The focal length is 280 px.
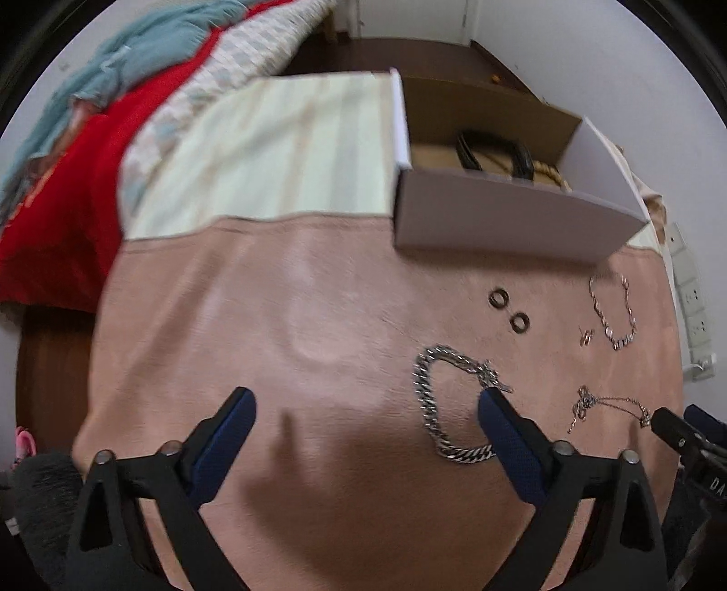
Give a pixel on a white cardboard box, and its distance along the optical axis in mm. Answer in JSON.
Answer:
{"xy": [508, 218], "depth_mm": 137}

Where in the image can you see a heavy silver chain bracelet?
[430,402]

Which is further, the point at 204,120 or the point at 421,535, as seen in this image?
the point at 204,120

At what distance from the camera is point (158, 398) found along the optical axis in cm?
14.0

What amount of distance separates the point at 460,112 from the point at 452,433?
0.236 metres

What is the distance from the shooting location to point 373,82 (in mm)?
253

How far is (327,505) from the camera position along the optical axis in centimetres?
12.5

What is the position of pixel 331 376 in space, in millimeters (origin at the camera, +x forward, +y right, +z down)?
(151, -19, 38)

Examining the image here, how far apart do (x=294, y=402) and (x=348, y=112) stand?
264 millimetres

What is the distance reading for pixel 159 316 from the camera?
15.9 centimetres

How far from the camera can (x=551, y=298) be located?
0.540 feet

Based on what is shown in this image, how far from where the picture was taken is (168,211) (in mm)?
192

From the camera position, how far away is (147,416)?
135mm

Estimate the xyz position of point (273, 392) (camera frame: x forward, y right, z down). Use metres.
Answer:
(0.147, -0.052, 0.047)

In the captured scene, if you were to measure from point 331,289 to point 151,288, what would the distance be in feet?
0.471

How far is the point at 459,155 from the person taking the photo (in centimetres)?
20.4

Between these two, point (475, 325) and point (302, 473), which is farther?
point (475, 325)

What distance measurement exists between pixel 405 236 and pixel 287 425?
0.130 metres

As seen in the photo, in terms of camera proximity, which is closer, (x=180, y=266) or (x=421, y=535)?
(x=421, y=535)

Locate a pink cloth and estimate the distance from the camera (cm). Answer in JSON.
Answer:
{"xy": [291, 318], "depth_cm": 16.2}
